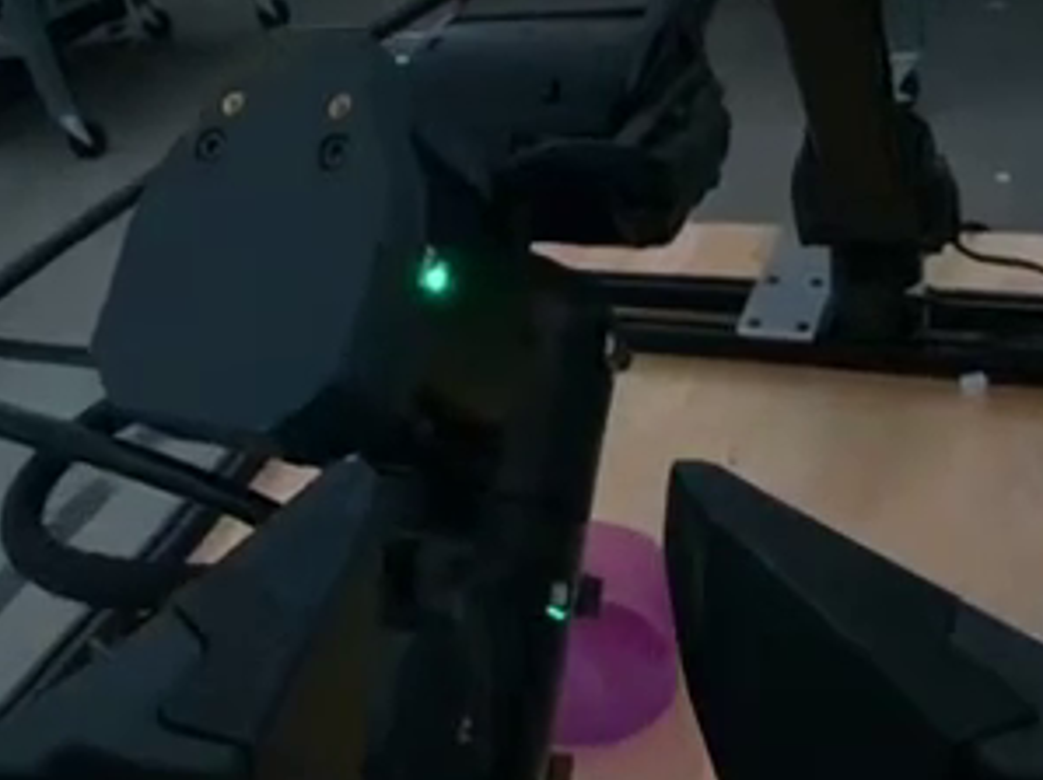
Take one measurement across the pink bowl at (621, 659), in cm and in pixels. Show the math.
True span ≈ 10.2 cm
Edge pixels: (611, 743), (640, 535)
Span in pixels = √((640 − 611)² + (743 − 535)²) = 210 px
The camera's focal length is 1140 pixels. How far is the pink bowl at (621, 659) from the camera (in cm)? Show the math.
Distance = focal length × true span / span in pixels = 1140 × 10.2 / 210 = 55.4 cm
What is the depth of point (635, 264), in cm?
88.0
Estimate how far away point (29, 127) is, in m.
4.013
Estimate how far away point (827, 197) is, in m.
0.644
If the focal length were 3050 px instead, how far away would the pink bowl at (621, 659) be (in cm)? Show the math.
Distance = focal length × true span / span in pixels = 3050 × 10.2 / 210 = 148.1 cm
